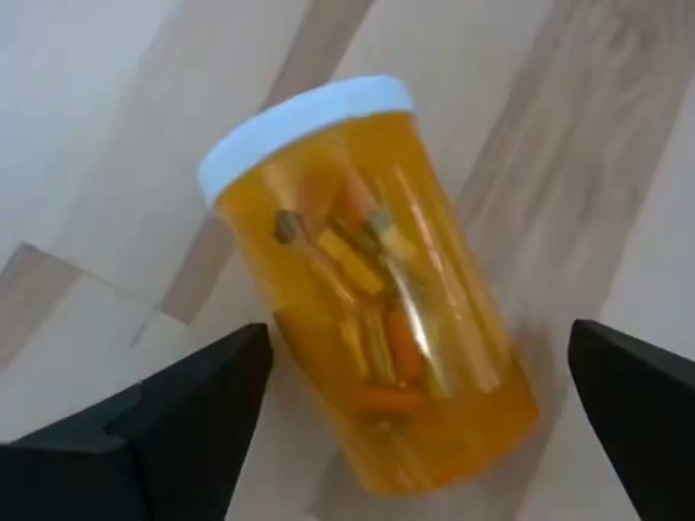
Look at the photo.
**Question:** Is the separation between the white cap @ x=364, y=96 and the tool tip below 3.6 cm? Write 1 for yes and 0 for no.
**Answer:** 0

